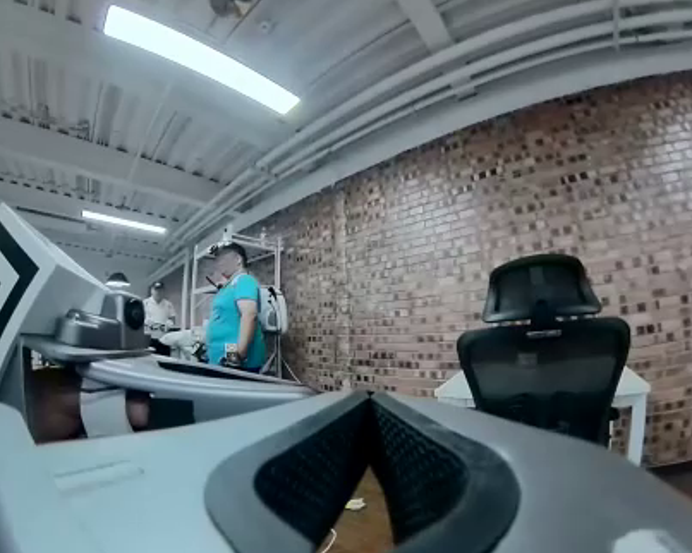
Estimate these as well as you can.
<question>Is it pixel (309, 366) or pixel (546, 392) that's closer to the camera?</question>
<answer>pixel (546, 392)</answer>
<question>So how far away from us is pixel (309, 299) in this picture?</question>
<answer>7.7 feet</answer>
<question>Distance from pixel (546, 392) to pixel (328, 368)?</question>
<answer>5.7 feet</answer>
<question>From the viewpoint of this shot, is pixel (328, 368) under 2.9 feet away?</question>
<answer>no</answer>
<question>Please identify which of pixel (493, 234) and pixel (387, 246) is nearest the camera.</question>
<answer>pixel (493, 234)</answer>
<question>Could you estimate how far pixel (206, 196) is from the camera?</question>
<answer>10.1 feet</answer>
